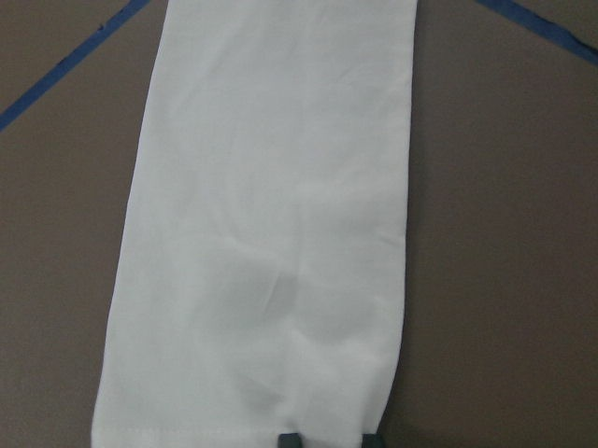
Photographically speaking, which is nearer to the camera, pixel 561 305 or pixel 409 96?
pixel 561 305

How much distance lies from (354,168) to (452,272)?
0.199ft

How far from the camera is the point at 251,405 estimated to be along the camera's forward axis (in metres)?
0.173

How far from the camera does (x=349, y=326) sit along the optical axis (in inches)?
6.83

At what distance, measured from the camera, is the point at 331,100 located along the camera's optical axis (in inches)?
8.15

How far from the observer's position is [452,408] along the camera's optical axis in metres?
0.160

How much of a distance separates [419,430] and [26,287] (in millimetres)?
186

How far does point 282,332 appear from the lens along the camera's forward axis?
0.177 metres

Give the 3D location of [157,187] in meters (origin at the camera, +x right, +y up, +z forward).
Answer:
(-0.069, 0.019, 0.211)

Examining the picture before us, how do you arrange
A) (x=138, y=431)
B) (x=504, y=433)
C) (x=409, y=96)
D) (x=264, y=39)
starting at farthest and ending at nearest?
(x=264, y=39), (x=409, y=96), (x=138, y=431), (x=504, y=433)

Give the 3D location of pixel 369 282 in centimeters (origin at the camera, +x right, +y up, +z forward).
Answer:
(2.9, -2.3, 17.8)

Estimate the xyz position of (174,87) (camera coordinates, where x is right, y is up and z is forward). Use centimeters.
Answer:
(-6.6, 7.3, 22.8)

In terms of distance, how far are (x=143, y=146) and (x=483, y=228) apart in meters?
0.166

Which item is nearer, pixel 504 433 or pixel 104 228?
pixel 504 433

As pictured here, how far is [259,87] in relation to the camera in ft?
0.713

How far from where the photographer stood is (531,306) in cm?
16.8

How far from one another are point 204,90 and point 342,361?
0.490ft

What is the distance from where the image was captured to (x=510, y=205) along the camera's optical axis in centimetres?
18.1

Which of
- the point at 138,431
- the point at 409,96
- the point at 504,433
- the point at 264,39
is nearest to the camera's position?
the point at 504,433

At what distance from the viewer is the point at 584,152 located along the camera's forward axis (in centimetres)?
18.4

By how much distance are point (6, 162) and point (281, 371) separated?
186 millimetres

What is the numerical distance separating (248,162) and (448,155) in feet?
0.298
